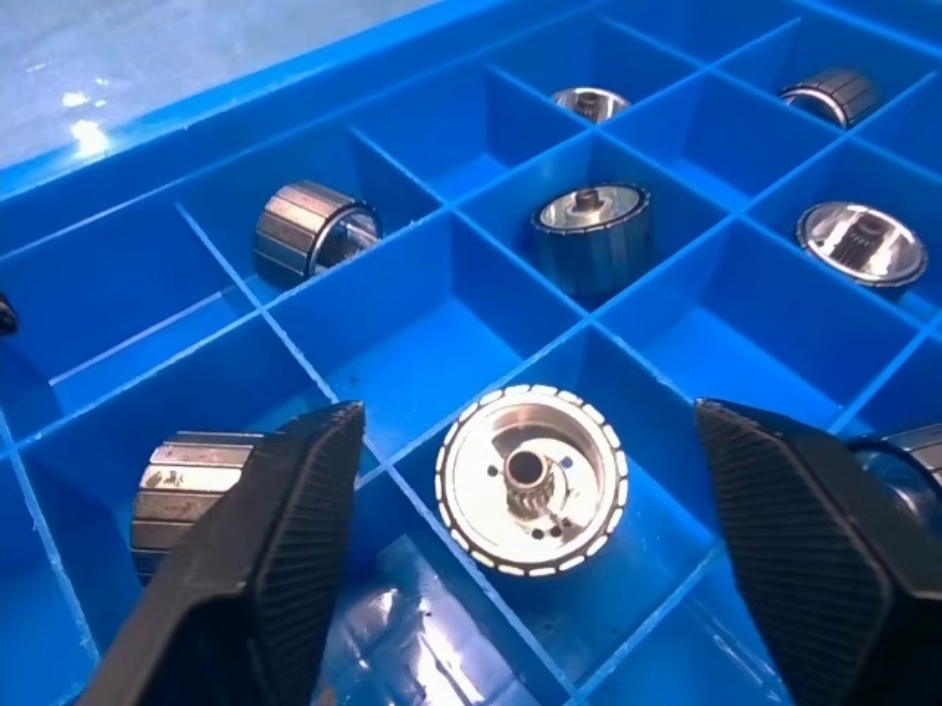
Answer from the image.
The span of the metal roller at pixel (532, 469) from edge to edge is 41 mm.
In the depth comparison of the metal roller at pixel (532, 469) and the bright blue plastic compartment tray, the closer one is the metal roller.
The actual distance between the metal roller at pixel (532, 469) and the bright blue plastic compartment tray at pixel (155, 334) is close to 123 mm.
